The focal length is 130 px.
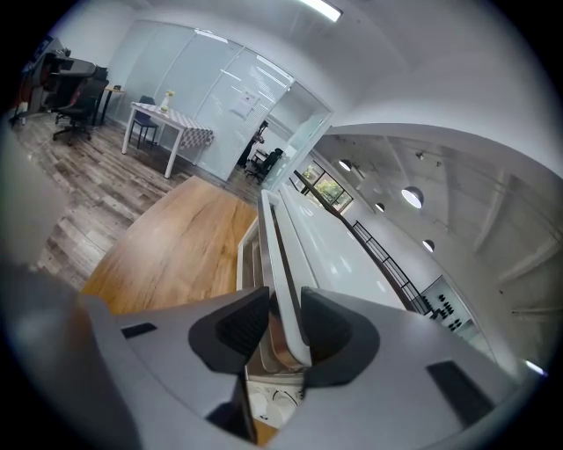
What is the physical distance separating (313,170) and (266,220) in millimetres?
5692

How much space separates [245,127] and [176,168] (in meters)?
1.42

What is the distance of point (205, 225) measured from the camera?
0.42 metres

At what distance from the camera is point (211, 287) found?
28.5cm

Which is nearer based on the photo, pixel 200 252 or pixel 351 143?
pixel 200 252

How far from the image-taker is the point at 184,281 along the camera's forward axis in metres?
0.25

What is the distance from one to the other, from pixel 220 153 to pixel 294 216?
2.76m

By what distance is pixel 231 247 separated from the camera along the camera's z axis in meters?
0.43

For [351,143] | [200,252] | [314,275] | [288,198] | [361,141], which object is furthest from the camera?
[351,143]

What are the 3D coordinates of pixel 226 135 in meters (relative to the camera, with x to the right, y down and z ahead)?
(-1.086, -1.621, 2.112)

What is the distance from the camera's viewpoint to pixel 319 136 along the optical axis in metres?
2.31

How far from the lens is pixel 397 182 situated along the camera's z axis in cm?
431.9

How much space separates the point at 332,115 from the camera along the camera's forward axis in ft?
6.91

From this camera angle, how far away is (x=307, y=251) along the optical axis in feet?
0.51

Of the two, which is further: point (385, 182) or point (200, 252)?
point (385, 182)

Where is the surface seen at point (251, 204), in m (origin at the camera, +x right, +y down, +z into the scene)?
(-0.659, -0.354, 2.555)

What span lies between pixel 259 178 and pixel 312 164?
8.217 feet
